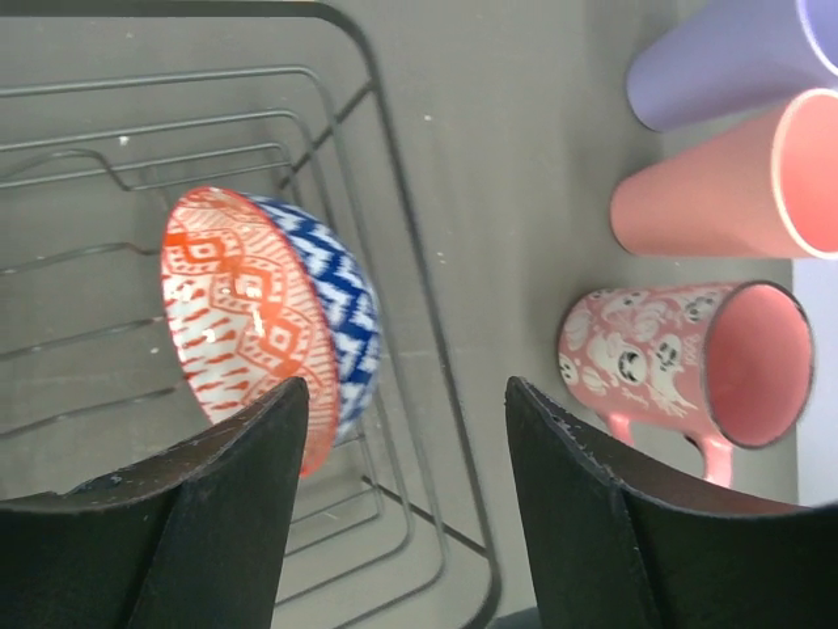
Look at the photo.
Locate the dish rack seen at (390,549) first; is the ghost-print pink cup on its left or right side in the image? Right
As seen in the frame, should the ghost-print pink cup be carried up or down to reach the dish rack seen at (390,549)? Down
